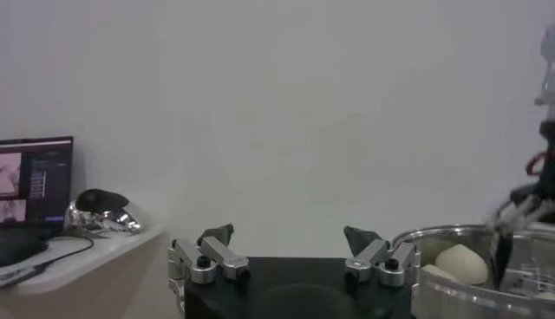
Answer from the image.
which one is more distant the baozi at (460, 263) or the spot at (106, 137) the spot at (106, 137)
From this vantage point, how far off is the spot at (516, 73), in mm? approximately 638 mm
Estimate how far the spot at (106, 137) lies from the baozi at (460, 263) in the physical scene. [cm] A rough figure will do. approximately 85 cm
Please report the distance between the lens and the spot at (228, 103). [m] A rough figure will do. approximately 0.72 m
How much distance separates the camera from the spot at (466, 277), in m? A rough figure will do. approximately 0.44 m
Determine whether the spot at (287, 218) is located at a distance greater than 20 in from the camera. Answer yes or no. yes
